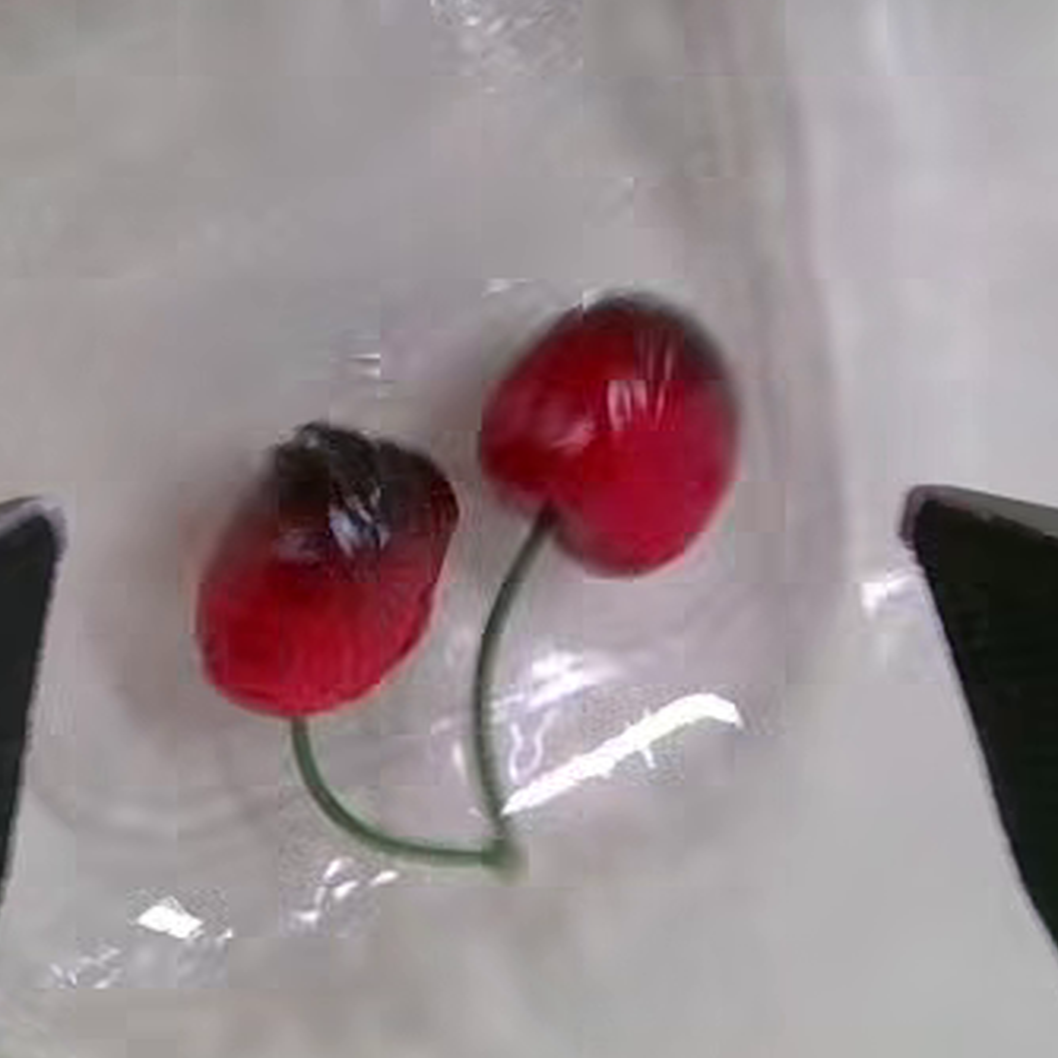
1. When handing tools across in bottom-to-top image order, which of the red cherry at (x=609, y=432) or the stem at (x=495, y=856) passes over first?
the stem
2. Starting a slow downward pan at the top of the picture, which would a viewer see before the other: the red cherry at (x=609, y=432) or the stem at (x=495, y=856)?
the red cherry
